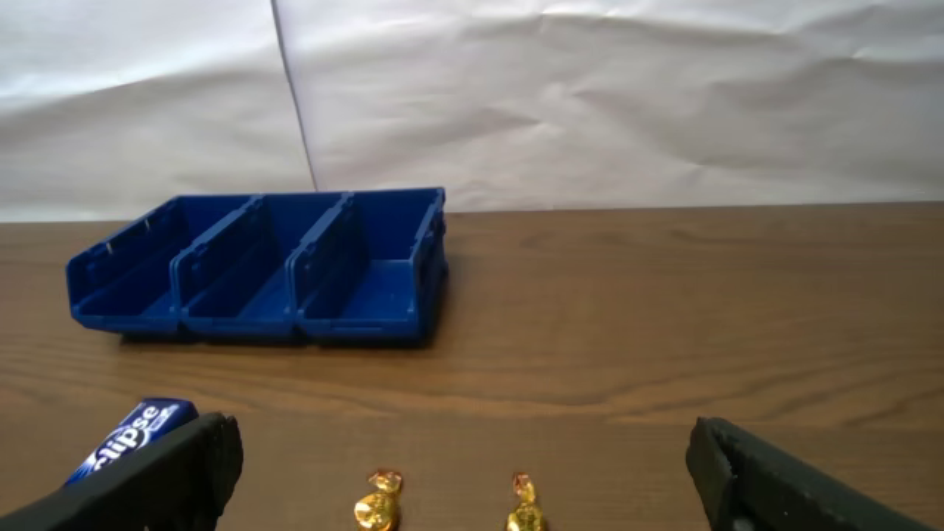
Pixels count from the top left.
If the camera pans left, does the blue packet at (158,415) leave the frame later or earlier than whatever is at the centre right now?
later
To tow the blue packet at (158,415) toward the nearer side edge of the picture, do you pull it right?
no
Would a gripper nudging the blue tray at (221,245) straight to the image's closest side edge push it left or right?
left
